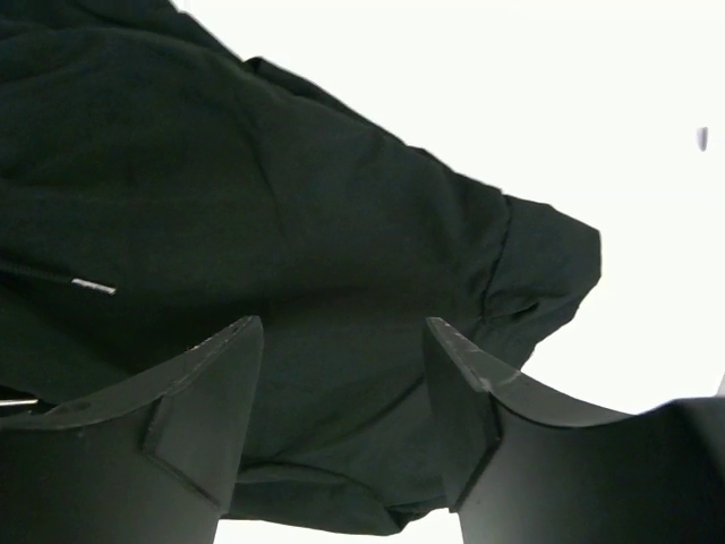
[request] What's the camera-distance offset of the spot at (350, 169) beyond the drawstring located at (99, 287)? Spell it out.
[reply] fifty-one millimetres
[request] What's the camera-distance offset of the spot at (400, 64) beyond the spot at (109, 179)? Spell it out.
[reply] one hundred five millimetres
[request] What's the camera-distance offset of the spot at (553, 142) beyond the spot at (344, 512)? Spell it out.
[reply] ninety-eight millimetres
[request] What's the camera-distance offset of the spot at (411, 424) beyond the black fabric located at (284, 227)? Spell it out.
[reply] fifty-one millimetres
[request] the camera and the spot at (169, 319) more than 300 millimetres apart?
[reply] no
